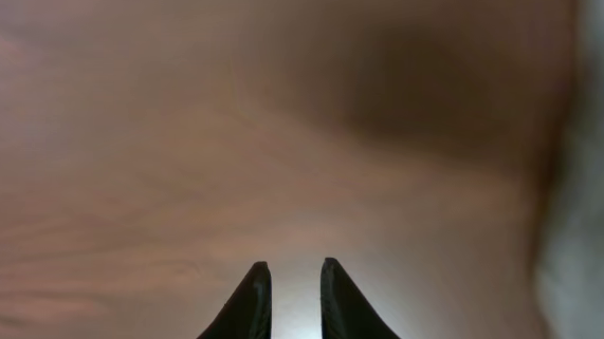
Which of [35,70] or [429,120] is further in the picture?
[35,70]

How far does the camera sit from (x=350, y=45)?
0.695ft

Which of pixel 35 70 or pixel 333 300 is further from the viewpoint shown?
pixel 35 70

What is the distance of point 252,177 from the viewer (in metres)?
0.221

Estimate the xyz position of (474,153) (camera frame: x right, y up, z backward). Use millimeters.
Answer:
(97, 9, -195)

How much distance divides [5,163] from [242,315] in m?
0.298

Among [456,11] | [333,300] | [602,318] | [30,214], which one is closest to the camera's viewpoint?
[333,300]

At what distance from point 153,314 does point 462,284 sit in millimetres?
196

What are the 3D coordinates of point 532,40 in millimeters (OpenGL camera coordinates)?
(128, 72, -191)

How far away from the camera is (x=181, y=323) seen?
226mm

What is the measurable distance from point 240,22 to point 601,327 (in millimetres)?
256

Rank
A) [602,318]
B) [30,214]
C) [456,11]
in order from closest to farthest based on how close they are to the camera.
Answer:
[602,318]
[456,11]
[30,214]

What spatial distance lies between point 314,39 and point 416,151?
0.094 m

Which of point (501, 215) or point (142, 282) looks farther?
point (142, 282)

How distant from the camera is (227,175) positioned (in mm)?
224

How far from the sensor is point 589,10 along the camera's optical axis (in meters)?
0.185

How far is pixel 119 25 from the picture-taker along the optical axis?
246mm

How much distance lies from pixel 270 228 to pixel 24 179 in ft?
0.658

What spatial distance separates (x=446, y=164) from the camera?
7.79 inches

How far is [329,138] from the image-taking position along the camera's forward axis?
0.695 ft

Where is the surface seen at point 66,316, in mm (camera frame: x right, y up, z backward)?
(-171, -107, -244)

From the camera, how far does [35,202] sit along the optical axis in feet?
0.834

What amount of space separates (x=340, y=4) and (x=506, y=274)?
18.5 centimetres
